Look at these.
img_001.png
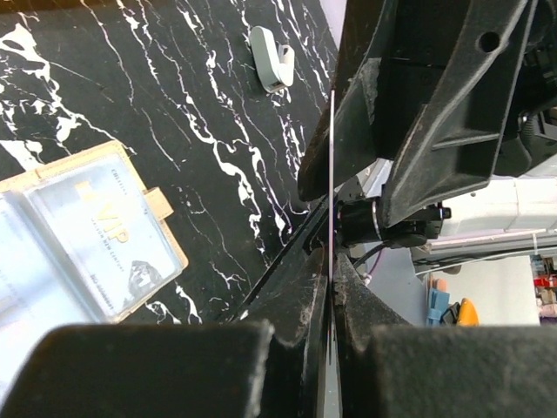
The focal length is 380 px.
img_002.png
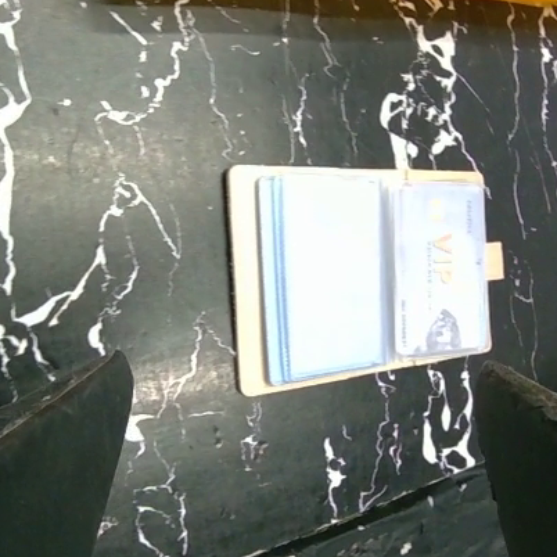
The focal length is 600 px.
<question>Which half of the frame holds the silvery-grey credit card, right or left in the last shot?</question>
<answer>right</answer>
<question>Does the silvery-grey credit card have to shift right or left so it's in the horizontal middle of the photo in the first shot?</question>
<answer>right</answer>
